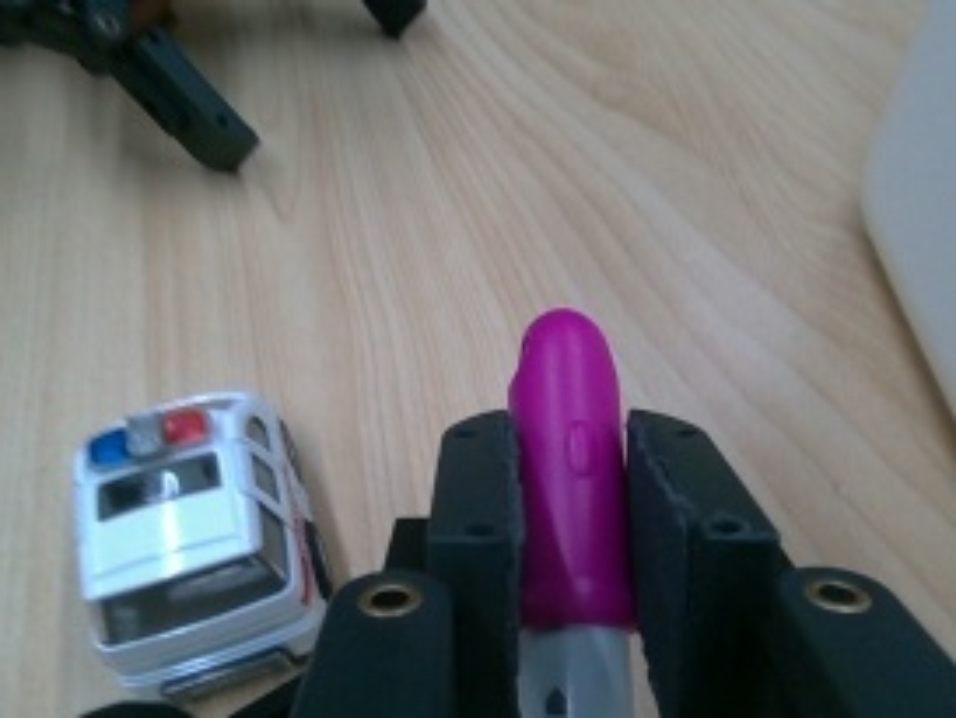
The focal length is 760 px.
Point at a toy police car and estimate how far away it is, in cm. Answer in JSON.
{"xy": [194, 527], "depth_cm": 12.7}
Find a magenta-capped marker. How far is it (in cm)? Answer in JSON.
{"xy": [572, 474], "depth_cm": 10.0}
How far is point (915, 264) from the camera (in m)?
0.187
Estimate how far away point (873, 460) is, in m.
0.179
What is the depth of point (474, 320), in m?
0.205
